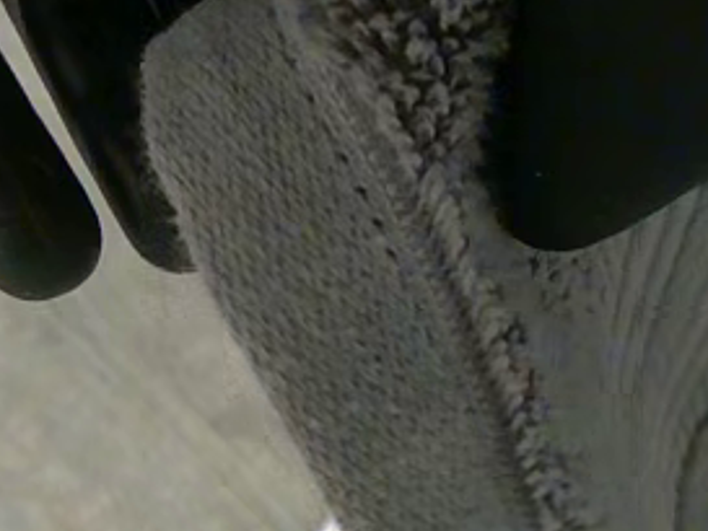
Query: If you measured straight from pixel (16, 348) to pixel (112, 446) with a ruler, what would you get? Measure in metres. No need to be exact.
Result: 0.10 metres
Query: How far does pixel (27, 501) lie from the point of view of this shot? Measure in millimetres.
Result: 702 millimetres
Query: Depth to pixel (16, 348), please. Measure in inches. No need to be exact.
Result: 28 inches
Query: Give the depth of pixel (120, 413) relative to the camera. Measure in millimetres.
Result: 737 millimetres
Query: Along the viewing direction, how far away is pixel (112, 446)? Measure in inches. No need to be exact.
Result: 29 inches
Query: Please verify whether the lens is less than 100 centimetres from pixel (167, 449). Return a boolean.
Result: true
